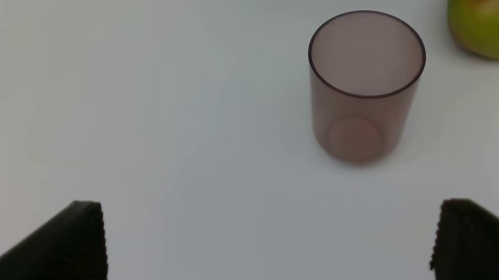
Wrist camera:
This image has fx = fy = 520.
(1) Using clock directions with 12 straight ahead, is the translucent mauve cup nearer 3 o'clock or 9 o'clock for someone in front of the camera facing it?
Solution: 9 o'clock
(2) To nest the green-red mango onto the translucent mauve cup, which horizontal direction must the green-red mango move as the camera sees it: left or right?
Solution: Left
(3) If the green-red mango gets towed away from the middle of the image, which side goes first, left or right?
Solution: Right
